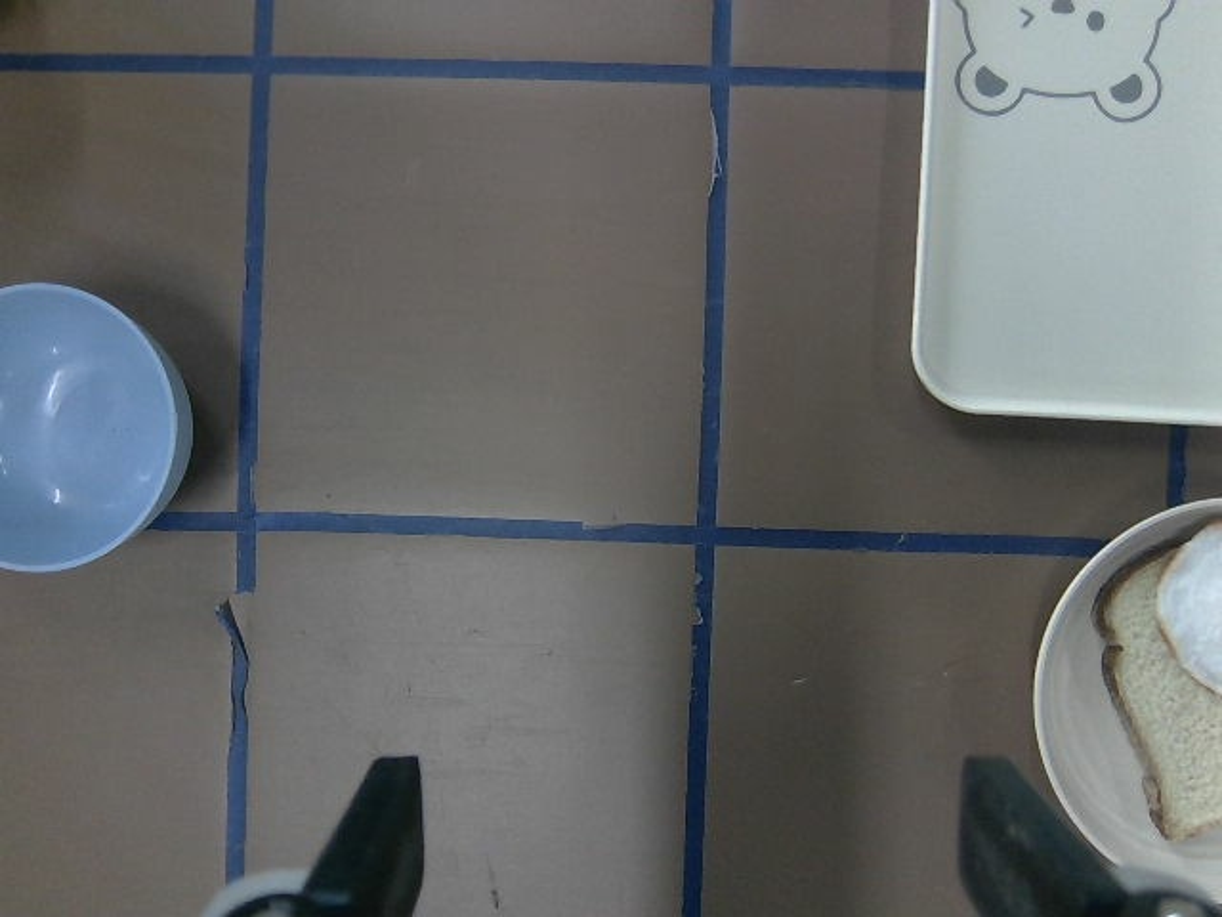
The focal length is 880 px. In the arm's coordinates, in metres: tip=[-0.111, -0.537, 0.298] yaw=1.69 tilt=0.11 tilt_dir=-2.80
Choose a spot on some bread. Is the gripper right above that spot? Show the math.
Bread: at (1169, 711)
Spot straight below the gripper: (654, 571)
Offset right in the picture ~ 0.256 m
Offset up in the picture ~ -0.070 m
Picture right, in the arm's axes = (cos(yaw), sin(yaw)) = (cos(1.69), sin(1.69)) = (-0.119, 0.993)
Picture up, in the arm's axes = (-sin(yaw), cos(yaw)) = (-0.993, -0.119)
Move = offset right * picture right + offset up * picture up = 0.256 * (-0.119, 0.993) + (-0.070) * (-0.993, -0.119) = (0.039, 0.263) m
Goal = tip + move = (-0.111, -0.537) + (0.039, 0.263) = (-0.072, -0.274) m
Length of the move = sqrt(0.039**2 + 0.263**2) = 0.266 m
Lined up (within 0.02 m)? 0.266 >= 0.02, so no
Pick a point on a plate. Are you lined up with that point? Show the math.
Plate: at (1089, 755)
Spot straight below the gripper: (654, 571)
Offset right in the picture ~ 0.221 m
Offset up in the picture ~ -0.095 m
Picture right, in the arm's axes = (cos(yaw), sin(yaw)) = (cos(1.69), sin(1.69)) = (-0.119, 0.993)
Picture up, in the arm's axes = (-sin(yaw), cos(yaw)) = (-0.993, -0.119)
Move = offset right * picture right + offset up * picture up = 0.221 * (-0.119, 0.993) + (-0.095) * (-0.993, -0.119) = (0.068, 0.231) m
Goal = tip + move = (-0.111, -0.537) + (0.068, 0.231) = (-0.043, -0.306) m
Length of the move = sqrt(0.068**2 + 0.231**2) = 0.241 m
Lined up (within 0.02 m)? 0.241 >= 0.02, so no
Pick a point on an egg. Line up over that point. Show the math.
Egg: at (1190, 587)
Spot straight below the gripper: (654, 571)
Offset right in the picture ~ 0.263 m
Offset up in the picture ~ -0.006 m
Picture right, in the arm's axes = (cos(yaw), sin(yaw)) = (cos(1.69), sin(1.69)) = (-0.119, 0.993)
Picture up, in the arm's axes = (-sin(yaw), cos(yaw)) = (-0.993, -0.119)
Move = offset right * picture right + offset up * picture up = 0.263 * (-0.119, 0.993) + (-0.006) * (-0.993, -0.119) = (-0.025, 0.262) m
Goal = tip + move = (-0.111, -0.537) + (-0.025, 0.262) = (-0.136, -0.275) m
Length of the move = sqrt((-0.025)**2 + 0.262**2) = 0.263 m
Lined up before the move (within 0.02 m)? 0.263 >= 0.02, so no
